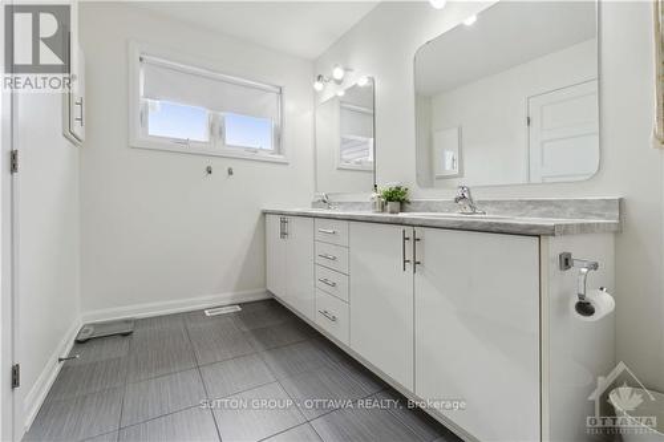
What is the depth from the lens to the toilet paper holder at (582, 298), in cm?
90.1
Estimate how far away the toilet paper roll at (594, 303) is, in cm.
88.5
